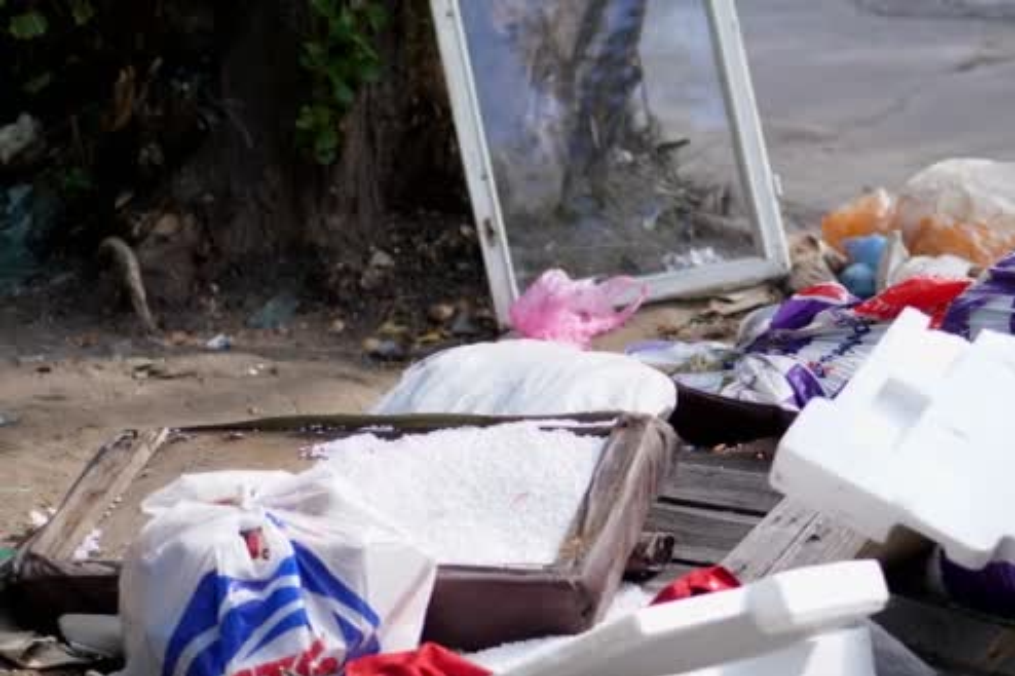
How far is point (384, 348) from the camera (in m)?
4.828
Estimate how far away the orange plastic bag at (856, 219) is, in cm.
518.0
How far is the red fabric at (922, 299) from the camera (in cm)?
364.6
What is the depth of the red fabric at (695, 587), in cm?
227.9
